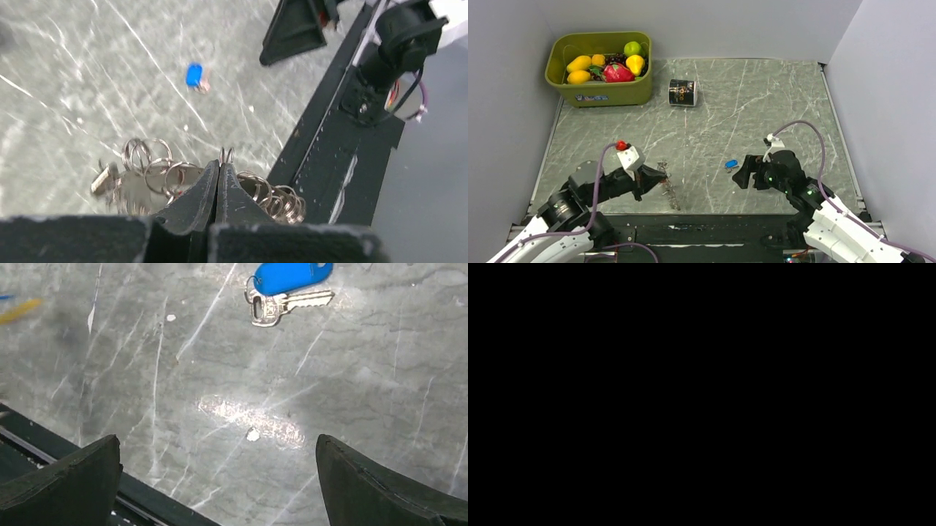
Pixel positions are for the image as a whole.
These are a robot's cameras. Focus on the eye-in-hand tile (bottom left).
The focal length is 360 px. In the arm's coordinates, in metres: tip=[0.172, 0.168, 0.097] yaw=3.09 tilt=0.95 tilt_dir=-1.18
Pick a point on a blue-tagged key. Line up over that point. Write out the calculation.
Blue-tagged key: at (291, 278)
Where the gripper would land: (294, 422)
Offset right in the image ≈ -0.001 m
Offset up in the image ≈ 0.088 m
Image right, in the arm's axes = (cos(yaw), sin(yaw)) = (cos(3.09), sin(3.09)) = (-0.999, 0.052)
Image up, in the arm's axes = (-sin(yaw), cos(yaw)) = (-0.052, -0.999)
Move = offset right × image right + offset up × image up = -0.001 × (-0.999, 0.052) + 0.088 × (-0.052, -0.999) = (-0.004, -0.088) m
Target = tip + move = (0.172, 0.168) + (-0.004, -0.088) = (0.168, 0.080) m
Distance to move = √((-0.004)² + (-0.088)²) = 0.088 m
Lined up before the move (within 0.02 m)? 0.088 ≥ 0.02, so no
